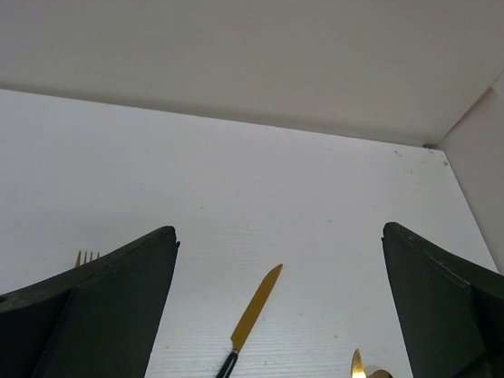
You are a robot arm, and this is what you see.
The lateral correction needed for the gold-bladed knife seen at x=249, y=314 is to the left.
The approach depth from the fingertips to the gold-bladed knife seen at x=249, y=314 is about 2.4 in.
